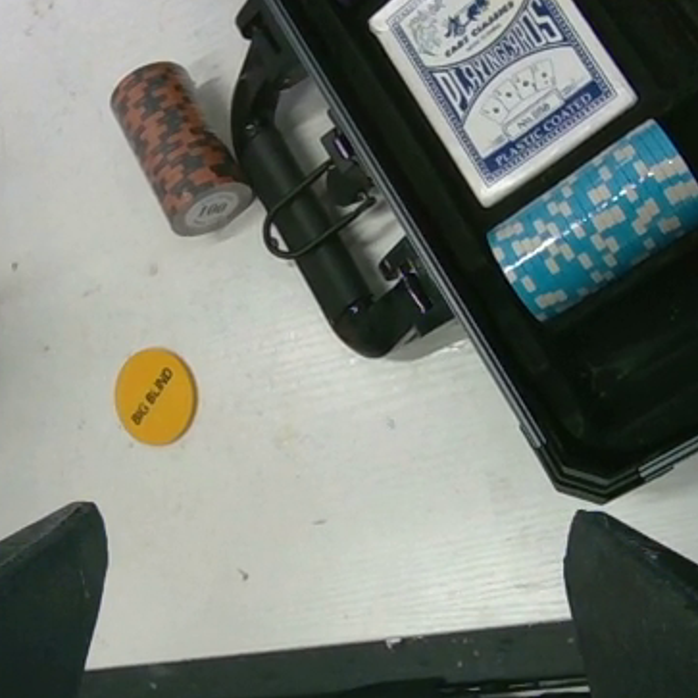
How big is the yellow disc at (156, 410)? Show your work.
Real size ≈ 4.8 cm
Endpoints: (156, 349), (156, 445)
Apparent size = 445 - 349 = 96 px
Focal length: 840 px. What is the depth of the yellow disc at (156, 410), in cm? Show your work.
Depth = focal length * real size / apparent size = 840 * 4.8 / 96 = 42.0 cm
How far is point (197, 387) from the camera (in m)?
0.41
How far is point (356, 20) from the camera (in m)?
0.33
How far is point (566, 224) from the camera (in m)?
0.28
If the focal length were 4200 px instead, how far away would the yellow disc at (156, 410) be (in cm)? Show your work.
Depth = focal length * real size / apparent size = 4200 * 4.8 / 96 = 210.0 cm
